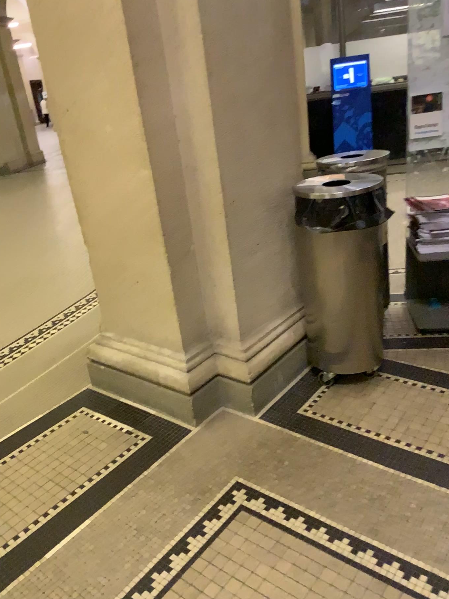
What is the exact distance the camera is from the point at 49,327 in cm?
351

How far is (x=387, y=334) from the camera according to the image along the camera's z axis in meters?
2.79

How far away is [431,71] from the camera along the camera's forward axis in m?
2.60

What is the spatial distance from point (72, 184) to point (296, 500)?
1.59 m

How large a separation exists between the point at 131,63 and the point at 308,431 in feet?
5.15

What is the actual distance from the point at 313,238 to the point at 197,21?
955 millimetres

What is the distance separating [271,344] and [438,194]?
1266mm

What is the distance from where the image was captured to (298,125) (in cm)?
240

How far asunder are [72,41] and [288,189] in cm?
109

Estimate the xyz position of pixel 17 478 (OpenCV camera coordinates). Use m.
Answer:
(-0.83, 0.71, 2.10)

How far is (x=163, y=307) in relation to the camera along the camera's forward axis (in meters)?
2.21

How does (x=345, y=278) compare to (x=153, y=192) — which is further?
(x=345, y=278)

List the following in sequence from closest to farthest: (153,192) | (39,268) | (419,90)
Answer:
1. (153,192)
2. (419,90)
3. (39,268)

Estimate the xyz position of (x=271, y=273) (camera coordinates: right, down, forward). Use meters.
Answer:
(0.22, -0.12, 2.42)

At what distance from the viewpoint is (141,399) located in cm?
242

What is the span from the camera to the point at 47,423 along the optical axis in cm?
245

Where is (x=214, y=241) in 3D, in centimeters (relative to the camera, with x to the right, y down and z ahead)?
(-4, -24, 216)

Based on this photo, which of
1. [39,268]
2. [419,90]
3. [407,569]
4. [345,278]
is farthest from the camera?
[39,268]

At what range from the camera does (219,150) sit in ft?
6.60

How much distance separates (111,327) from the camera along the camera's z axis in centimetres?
253

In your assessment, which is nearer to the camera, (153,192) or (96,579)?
(96,579)

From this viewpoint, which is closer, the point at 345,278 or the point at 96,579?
the point at 96,579

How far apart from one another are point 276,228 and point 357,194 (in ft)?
1.50
